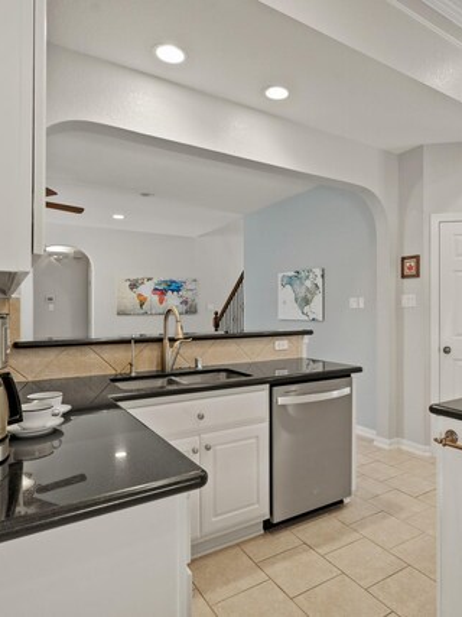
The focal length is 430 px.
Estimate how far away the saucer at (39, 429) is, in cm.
135.6
